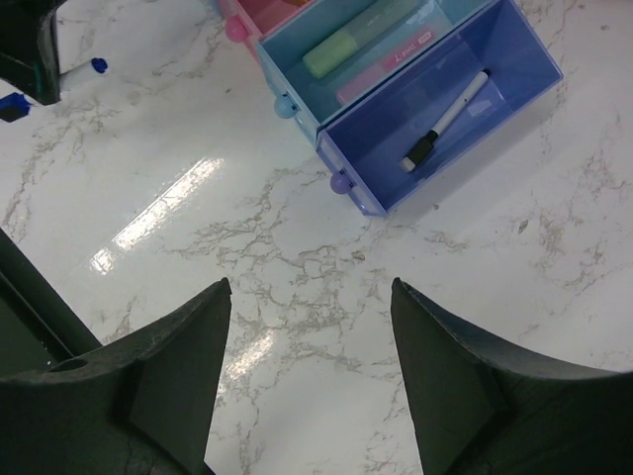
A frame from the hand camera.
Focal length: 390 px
Advance the TCP 20 inches along its approach direction: would it remain short of the pale green marker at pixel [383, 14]?
A. No
B. Yes
A. No

is the pale green marker on the gripper's right side
A. Yes
B. No
A. Yes

